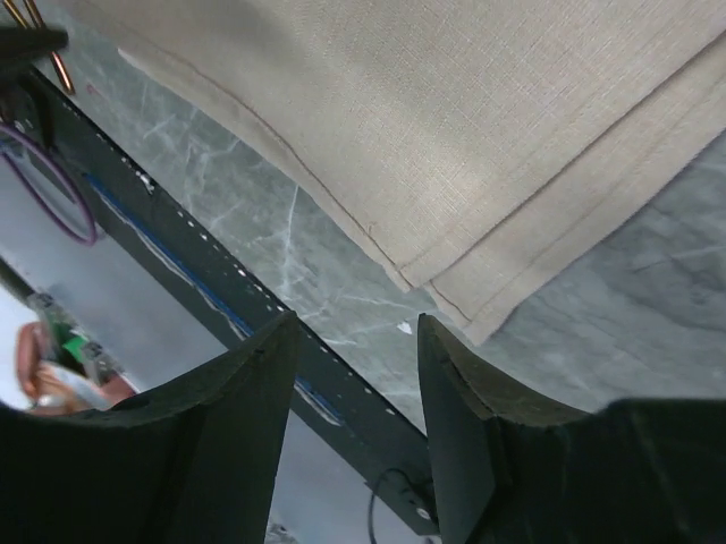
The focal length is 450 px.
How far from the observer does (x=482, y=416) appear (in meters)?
0.067

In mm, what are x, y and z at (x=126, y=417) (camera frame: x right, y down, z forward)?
(-35, 21, 63)

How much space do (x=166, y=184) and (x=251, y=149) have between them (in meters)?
0.110

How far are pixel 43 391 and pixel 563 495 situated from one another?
1.096m

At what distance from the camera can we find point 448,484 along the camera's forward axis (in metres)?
0.090

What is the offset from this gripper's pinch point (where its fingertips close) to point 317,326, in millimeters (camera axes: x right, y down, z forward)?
(-31, 20, 151)

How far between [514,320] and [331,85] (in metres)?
0.128

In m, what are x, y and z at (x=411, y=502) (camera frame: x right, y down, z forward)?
(0.031, 0.183, 0.349)

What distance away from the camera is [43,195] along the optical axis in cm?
46.4

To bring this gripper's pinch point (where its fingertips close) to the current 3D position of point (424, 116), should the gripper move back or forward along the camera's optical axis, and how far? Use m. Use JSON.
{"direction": "forward", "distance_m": 0.020}

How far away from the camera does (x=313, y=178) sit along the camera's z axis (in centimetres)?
22.4

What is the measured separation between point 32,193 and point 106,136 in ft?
0.692

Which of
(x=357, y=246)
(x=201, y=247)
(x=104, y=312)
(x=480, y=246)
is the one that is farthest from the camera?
(x=104, y=312)

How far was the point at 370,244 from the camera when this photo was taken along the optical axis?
0.226 metres

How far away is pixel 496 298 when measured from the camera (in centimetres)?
19.8

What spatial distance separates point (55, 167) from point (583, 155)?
41.9 centimetres

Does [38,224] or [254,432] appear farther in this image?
[38,224]

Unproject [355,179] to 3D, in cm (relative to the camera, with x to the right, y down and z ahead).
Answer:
(-0.7, -4.2, 20.7)

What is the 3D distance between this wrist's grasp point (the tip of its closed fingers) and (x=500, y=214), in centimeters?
7.3

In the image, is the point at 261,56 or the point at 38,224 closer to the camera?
the point at 261,56

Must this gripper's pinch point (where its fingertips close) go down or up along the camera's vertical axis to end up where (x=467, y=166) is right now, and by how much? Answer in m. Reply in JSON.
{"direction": "up", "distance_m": 0.058}

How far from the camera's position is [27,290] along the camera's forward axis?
83.0cm

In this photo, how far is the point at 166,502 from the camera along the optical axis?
0.062m

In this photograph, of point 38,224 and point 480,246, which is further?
point 38,224

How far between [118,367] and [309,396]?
1.743 ft

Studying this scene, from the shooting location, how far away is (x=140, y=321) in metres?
0.516

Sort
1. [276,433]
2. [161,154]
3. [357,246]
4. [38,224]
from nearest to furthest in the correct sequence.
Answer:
1. [276,433]
2. [357,246]
3. [161,154]
4. [38,224]
